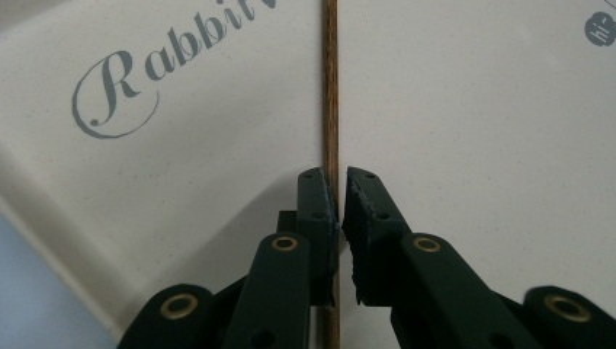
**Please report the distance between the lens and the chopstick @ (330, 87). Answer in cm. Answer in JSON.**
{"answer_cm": 14}

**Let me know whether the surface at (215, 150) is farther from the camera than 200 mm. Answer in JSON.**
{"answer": false}

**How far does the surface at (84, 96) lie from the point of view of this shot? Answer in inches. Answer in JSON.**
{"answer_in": 5}

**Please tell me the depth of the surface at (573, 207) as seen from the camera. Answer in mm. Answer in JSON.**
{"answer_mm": 139}

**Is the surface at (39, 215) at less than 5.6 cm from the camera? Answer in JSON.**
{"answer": false}

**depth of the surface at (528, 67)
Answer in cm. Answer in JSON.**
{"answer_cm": 16}

